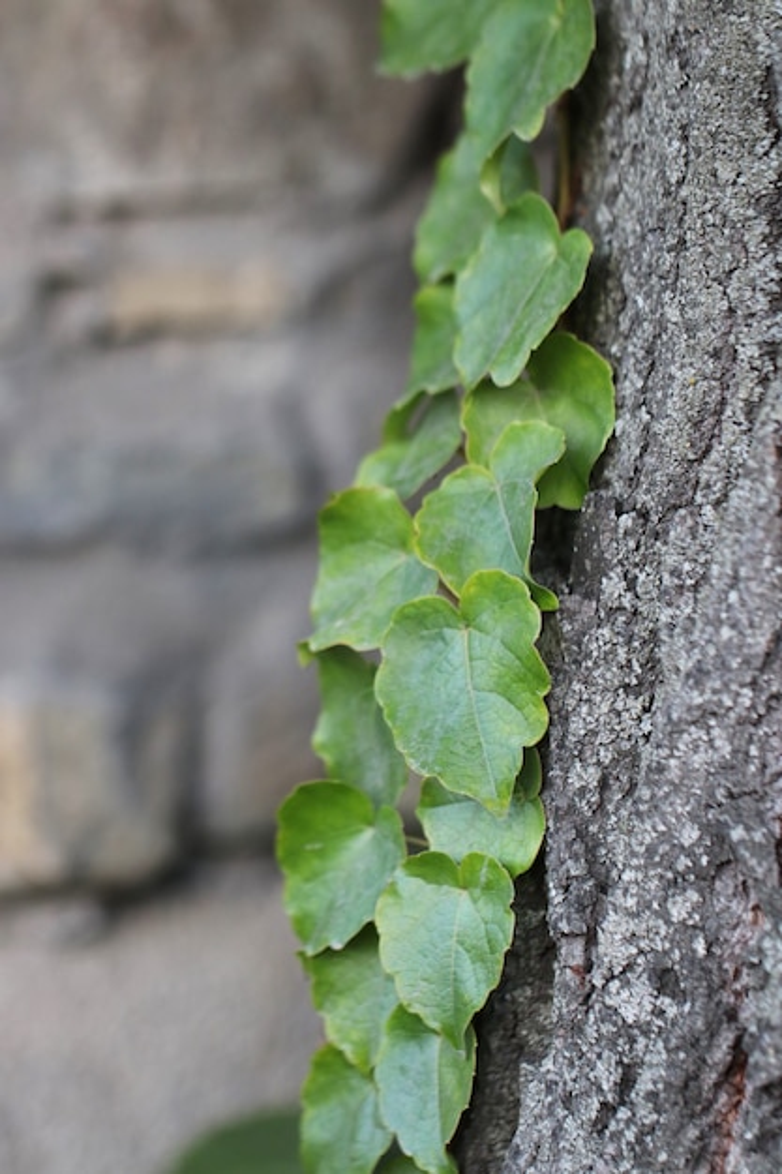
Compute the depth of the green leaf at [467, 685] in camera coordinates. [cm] about 48.0 centimetres
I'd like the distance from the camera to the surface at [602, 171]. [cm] about 51.5 centimetres
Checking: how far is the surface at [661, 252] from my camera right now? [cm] about 47.7 centimetres
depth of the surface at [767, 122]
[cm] about 45.1 centimetres
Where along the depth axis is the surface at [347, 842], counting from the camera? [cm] about 52.6 centimetres
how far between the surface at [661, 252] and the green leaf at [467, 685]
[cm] about 11.9 centimetres
